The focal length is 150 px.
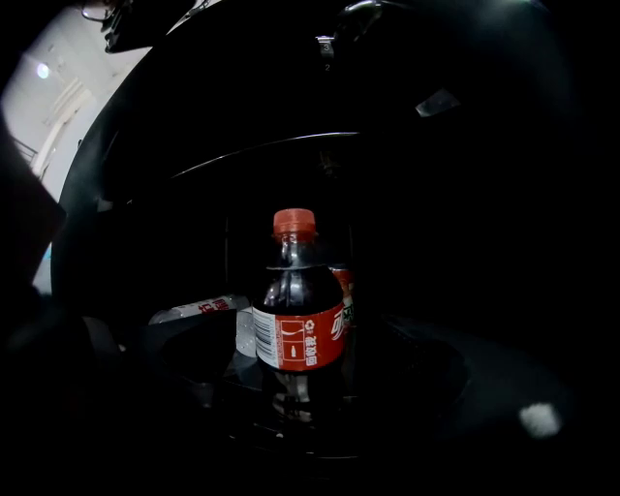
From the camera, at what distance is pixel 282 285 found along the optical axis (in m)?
0.075

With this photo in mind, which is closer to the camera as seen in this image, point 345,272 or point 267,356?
point 267,356

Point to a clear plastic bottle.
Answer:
(199, 311)

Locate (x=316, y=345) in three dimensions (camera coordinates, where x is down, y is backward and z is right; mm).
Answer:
(49, -65, 5)

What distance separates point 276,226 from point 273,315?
0.062m

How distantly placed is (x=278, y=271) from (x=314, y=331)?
37mm

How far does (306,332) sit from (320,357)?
0.017 metres

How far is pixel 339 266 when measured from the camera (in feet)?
0.771

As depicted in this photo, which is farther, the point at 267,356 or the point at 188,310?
the point at 188,310

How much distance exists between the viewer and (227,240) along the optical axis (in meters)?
0.330

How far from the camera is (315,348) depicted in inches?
2.53

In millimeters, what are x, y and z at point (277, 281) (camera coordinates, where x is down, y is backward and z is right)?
(19, -77, -16)

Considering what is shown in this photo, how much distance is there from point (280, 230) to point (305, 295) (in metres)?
0.046

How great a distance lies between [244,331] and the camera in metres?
0.176

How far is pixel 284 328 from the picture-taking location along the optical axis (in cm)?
6.5

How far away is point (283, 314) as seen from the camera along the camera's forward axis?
67 mm

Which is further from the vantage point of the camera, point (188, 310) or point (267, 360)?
point (188, 310)

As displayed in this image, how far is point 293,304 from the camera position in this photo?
6.8 centimetres
